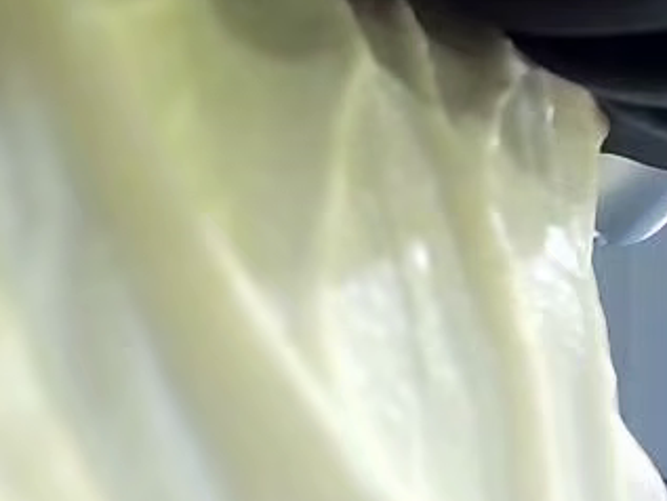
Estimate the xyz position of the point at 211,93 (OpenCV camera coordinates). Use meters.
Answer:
(-0.011, -0.015, 0.058)

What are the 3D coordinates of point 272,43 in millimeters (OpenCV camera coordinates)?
(-6, -20, 61)

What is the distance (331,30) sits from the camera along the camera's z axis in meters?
0.063

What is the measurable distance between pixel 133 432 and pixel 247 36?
37 mm

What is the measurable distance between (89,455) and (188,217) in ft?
0.066

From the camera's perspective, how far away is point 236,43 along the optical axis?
0.060m

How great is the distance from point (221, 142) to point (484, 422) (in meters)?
0.039

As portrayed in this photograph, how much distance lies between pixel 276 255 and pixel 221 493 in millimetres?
21

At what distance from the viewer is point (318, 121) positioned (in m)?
0.062

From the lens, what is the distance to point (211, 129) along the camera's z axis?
58mm

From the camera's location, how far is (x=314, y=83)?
6.2cm

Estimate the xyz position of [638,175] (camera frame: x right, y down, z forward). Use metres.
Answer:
(0.056, -0.014, 0.114)

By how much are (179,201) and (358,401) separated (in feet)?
0.081

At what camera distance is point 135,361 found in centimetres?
5.5

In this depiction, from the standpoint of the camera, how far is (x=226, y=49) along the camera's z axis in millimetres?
59

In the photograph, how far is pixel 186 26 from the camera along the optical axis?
58 millimetres

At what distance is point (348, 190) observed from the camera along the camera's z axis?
6.2 cm
